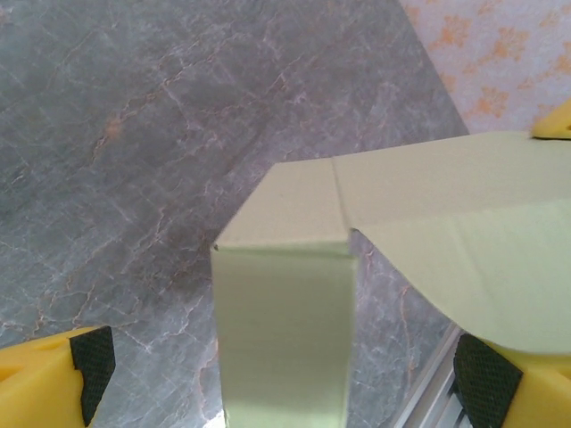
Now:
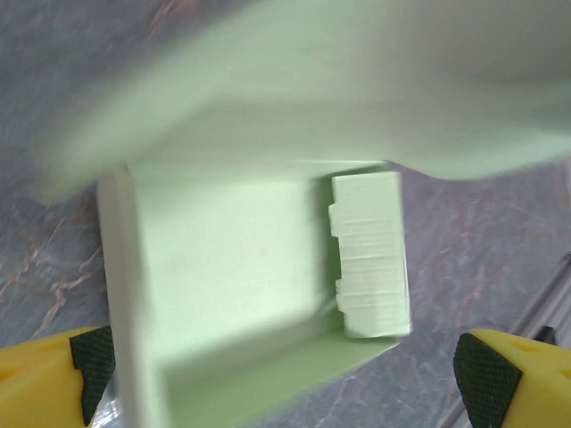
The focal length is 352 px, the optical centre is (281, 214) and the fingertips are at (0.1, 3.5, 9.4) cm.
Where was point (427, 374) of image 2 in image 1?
[381, 357]
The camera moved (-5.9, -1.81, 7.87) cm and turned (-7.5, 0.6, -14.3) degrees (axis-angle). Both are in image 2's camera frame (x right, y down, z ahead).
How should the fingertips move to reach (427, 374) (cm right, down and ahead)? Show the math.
Same point in image 1: (381, 357)
Lens distortion: small
With the camera's turn undone = (381, 357) rotated by (7.5, -0.6, 14.3) degrees = (342, 324)
Parallax in x = 342 - 427 = -85 px
Pixels from centre = 342 - 281 = 61 px
Depth = (focal length * move right - pixels from centre * move ahead) / parallax = (352 * (-5.9) - 61 * 7.87) / (-85) = (-2076.8 - 480.07) / (-85) = -2556.87 / (-85) = 30.1 cm
Right of the camera: about 12.7 cm
Down from the camera: about 13.9 cm
Offset = (right, down, depth) - fingertips = (12.7, 13.9, 30.1) - (0.1, 3.5, 9.4) = (12.6, 10.4, 20.7) cm
If I closed now, would that point be between the fingertips? no
